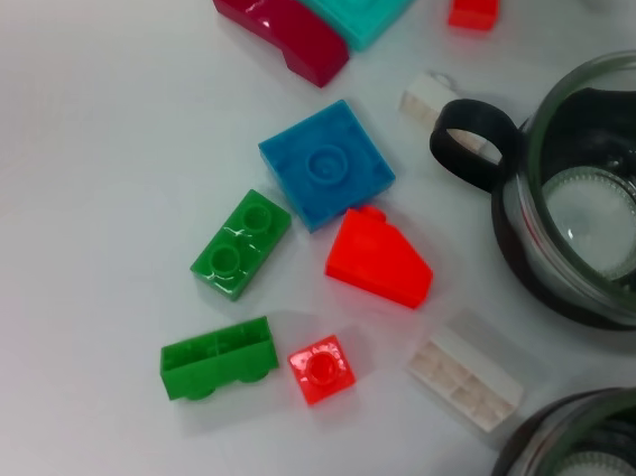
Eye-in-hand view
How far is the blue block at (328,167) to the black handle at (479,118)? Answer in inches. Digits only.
2.0
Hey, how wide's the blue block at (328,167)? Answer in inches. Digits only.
1.3
